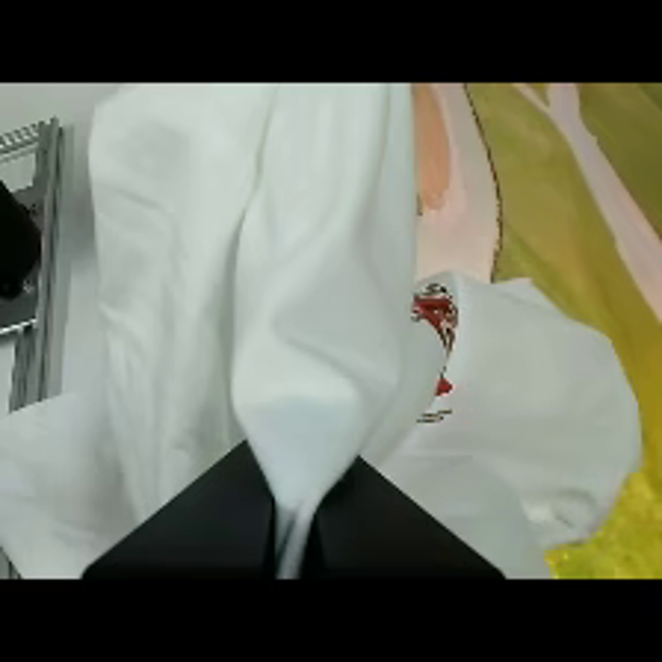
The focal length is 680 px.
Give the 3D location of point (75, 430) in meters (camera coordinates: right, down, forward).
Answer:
(-0.154, 0.045, 0.491)

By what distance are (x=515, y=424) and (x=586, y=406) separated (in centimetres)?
4.2

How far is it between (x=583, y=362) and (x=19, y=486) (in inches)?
15.09

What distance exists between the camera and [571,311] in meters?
0.452

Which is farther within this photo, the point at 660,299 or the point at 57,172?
the point at 57,172

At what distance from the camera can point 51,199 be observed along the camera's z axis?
2.227 feet

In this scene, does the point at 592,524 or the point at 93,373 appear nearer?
the point at 592,524

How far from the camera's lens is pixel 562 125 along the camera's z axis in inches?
22.03

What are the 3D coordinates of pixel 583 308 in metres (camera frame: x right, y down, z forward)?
(0.197, -0.039, 0.451)

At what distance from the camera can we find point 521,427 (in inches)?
16.02

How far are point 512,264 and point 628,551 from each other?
8.51 inches

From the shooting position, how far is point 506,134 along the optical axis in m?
0.571

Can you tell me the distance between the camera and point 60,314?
58.9 centimetres

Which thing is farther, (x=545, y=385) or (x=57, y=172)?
(x=57, y=172)

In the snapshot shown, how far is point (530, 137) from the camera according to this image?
0.562 meters

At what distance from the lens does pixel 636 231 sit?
1.558 ft

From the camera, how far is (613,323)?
17.24 inches

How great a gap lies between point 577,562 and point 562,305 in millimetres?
177

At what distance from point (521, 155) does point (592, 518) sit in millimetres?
313

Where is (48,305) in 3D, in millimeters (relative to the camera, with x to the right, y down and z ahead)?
(-210, -54, 595)

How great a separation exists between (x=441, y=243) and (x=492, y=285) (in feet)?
0.235
